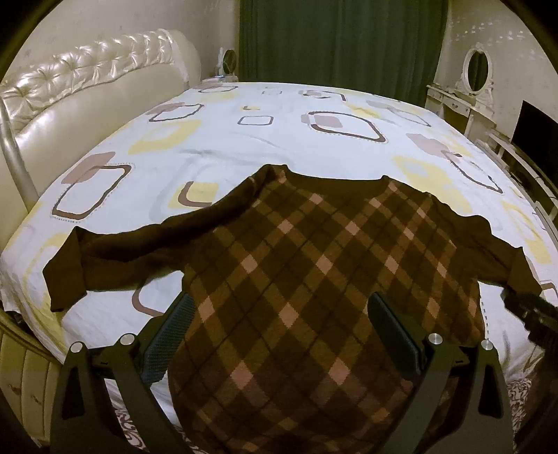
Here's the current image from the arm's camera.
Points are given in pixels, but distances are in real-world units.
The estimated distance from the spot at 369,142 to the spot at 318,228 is 39 cm.
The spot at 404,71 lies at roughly 186 cm from the camera.
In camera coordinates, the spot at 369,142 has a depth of 51 cm.
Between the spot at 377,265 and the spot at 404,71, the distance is 315 cm.
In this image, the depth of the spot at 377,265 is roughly 23 cm.
